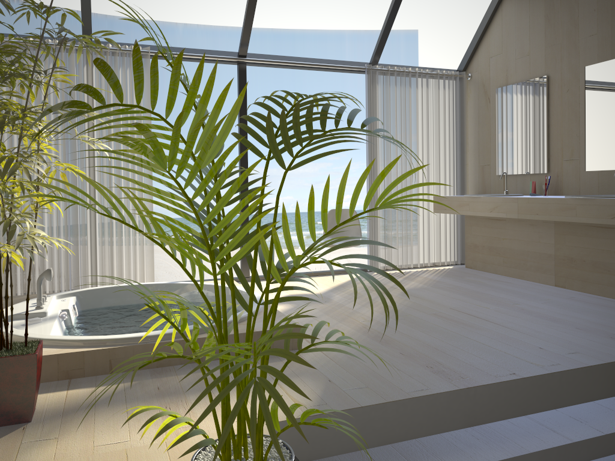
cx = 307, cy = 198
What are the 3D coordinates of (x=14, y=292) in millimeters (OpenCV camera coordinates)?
(-2339, 750, 4238)

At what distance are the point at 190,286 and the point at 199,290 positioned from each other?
296 centimetres

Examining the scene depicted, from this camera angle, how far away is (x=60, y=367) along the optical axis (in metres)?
2.45

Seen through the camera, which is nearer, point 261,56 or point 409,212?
point 261,56

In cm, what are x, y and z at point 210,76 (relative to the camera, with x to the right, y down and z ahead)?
(-18, -23, 100)

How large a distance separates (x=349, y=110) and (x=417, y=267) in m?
10.6

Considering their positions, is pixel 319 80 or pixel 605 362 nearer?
pixel 605 362

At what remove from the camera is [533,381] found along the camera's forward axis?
242 cm

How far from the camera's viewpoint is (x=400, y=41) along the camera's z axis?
51.7ft

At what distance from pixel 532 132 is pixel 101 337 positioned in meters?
4.06

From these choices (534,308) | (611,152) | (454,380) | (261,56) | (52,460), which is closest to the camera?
(52,460)

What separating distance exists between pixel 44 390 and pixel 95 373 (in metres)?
0.23

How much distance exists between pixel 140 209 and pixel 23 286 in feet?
12.4

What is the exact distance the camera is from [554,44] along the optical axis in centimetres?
467

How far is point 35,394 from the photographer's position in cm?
202

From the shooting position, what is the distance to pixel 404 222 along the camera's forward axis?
5498mm

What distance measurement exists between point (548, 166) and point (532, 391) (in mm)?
2850

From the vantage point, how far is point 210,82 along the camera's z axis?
101cm

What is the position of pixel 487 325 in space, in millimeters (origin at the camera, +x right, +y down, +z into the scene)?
(1126, 792, 3329)

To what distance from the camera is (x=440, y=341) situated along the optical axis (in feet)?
9.79

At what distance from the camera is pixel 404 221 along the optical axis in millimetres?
5498

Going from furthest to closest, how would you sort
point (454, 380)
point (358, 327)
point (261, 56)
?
point (261, 56) > point (358, 327) > point (454, 380)

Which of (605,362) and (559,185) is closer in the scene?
(605,362)
